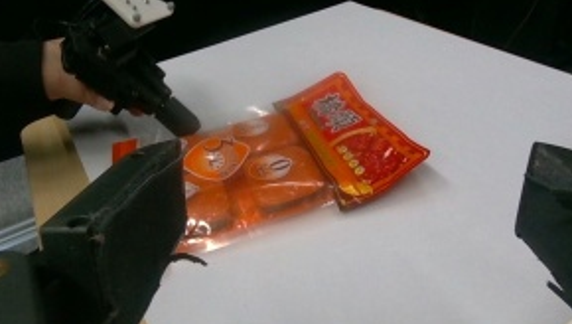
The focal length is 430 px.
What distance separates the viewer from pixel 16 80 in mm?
409

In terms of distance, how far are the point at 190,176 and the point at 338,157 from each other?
0.447ft

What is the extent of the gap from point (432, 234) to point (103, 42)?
0.323m

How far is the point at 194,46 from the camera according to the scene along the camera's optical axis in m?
1.272

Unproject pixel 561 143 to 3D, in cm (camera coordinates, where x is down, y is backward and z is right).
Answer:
(-1.7, -37.6, 25.1)

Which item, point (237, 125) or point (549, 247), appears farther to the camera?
point (237, 125)

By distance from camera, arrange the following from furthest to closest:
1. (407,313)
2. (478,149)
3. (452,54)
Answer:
(452,54) → (478,149) → (407,313)

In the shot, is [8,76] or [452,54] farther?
[452,54]

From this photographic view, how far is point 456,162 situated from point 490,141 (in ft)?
0.156

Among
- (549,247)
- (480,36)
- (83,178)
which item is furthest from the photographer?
(480,36)

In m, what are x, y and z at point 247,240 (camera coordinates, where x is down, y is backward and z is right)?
(0.060, -0.336, -0.029)

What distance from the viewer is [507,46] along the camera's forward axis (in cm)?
151.2

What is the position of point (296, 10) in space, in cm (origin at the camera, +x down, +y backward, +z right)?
(-51.5, -144.5, 3.8)

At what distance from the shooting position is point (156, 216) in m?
0.082

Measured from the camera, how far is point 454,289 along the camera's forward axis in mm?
276

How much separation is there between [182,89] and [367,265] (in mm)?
352

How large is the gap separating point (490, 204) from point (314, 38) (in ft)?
1.286

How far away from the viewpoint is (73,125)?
1.676ft

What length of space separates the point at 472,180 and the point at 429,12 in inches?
56.67

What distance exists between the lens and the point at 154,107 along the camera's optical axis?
1.356 ft

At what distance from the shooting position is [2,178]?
1.528 m

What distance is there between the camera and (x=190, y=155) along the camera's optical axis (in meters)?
0.423
